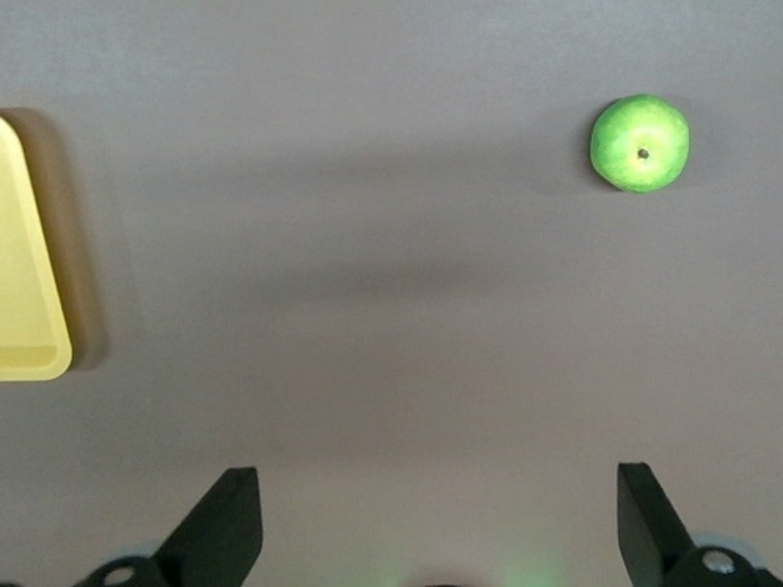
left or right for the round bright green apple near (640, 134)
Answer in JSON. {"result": "right"}
